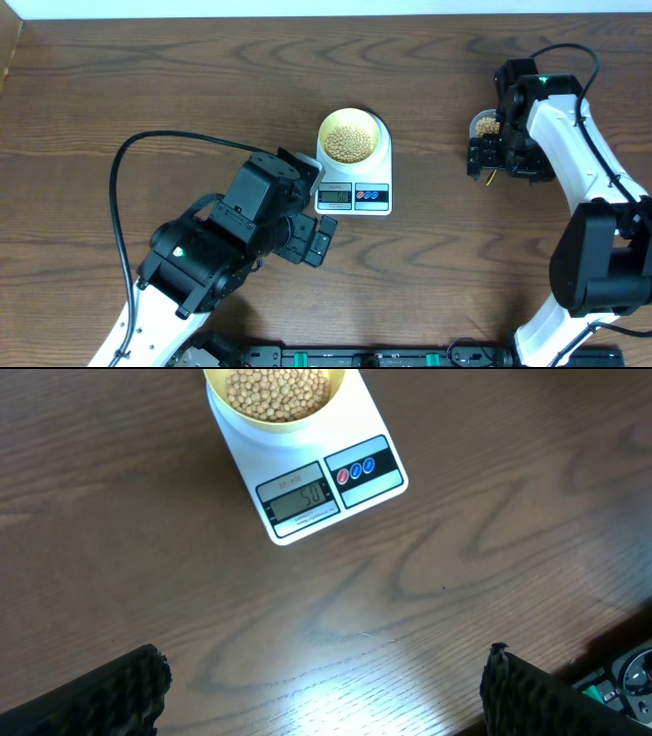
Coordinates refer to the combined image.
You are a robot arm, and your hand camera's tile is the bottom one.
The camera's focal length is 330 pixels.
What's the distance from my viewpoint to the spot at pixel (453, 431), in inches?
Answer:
It's roughly 14.4in from the lens.
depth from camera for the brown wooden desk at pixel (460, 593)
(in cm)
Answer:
Depth: 34.7cm.
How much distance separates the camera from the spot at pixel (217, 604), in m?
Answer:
0.321m from the camera.
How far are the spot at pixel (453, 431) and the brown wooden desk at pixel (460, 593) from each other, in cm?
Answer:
Roughly 17.9cm.
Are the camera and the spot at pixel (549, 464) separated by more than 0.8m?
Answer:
No.
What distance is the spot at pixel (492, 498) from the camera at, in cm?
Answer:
About 36.2cm from the camera.
